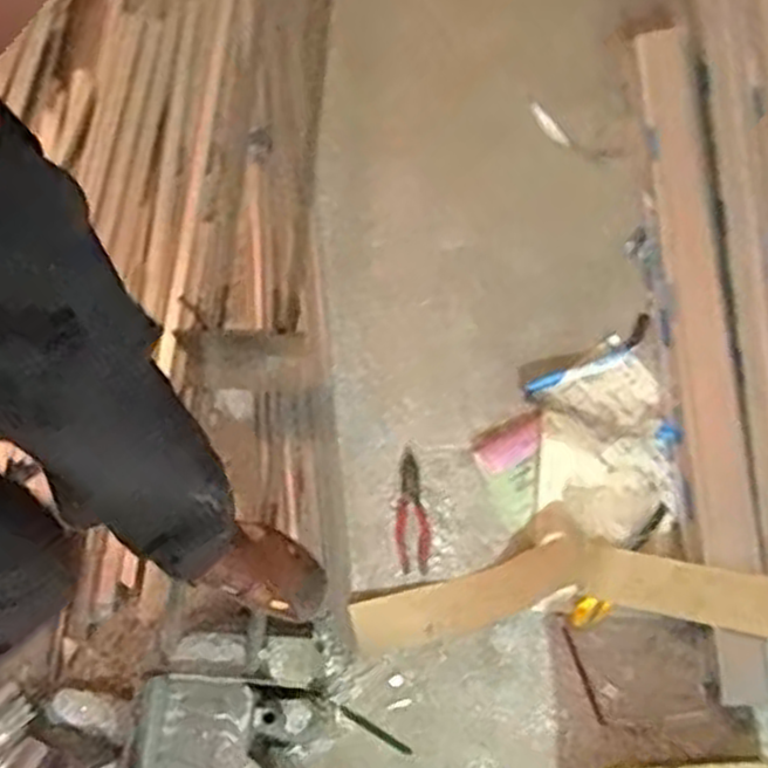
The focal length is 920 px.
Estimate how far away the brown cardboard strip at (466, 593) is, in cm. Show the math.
Endpoints: (351, 634), (584, 564)
Actual span ≈ 33.6 cm
Apparent span = sqrt((584 - 351)^2 + (634 - 564)^2) = 243 px
Distance = focal length * actual span / apparent span = 920 * 33.6 / 243 = 127.2 cm
